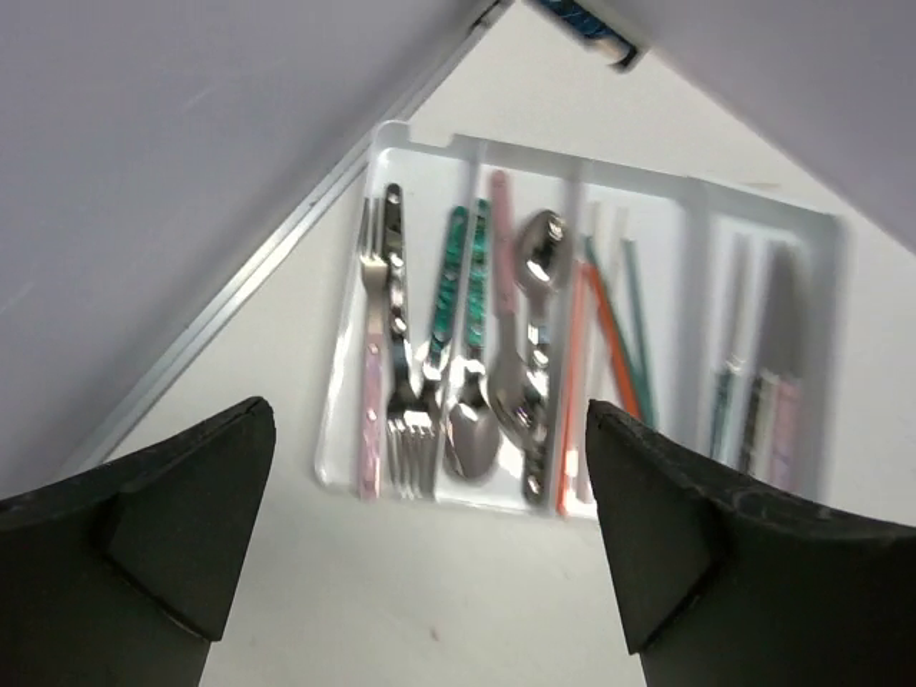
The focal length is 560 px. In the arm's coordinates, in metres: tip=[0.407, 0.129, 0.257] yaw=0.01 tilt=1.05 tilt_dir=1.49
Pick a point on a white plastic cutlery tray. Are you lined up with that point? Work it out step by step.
White plastic cutlery tray: at (684, 221)
Going straight down, the gripper lands at: (391, 429)
Error right in the image ≈ 0.236 m
Error up in the image ≈ 0.169 m
Image right, in the arm's axes = (cos(yaw), sin(yaw)) = (cos(0.01), sin(0.01)) = (1.000, 0.010)
Image up, in the arm's axes = (-sin(yaw), cos(yaw)) = (-0.010, 1.000)
Move = error right × image right + error up × image up = 0.236 × (1.000, 0.010) + 0.169 × (-0.010, 1.000) = (0.234, 0.171) m
Target = tip + move = (0.407, 0.129) + (0.234, 0.171) = (0.641, 0.300) m
Length of the move = √(0.234² + 0.171²) = 0.290 m
Lined up (within 0.02 m)? 0.290 ≥ 0.02, so no
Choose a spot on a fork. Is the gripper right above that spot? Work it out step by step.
Fork: at (374, 265)
Going straight down, the gripper lands at: (391, 429)
Error right in the image ≈ -0.015 m
Error up in the image ≈ 0.120 m
Image right, in the arm's axes = (cos(yaw), sin(yaw)) = (cos(0.01), sin(0.01)) = (1.000, 0.010)
Image up, in the arm's axes = (-sin(yaw), cos(yaw)) = (-0.010, 1.000)
Move = error right × image right + error up × image up = -0.015 × (1.000, 0.010) + 0.120 × (-0.010, 1.000) = (-0.016, 0.120) m
Target = tip + move = (0.407, 0.129) + (-0.016, 0.120) = (0.391, 0.249) m
Length of the move = √((-0.016)² + 0.120²) = 0.121 m
Lined up (within 0.02 m)? 0.121 ≥ 0.02, so no
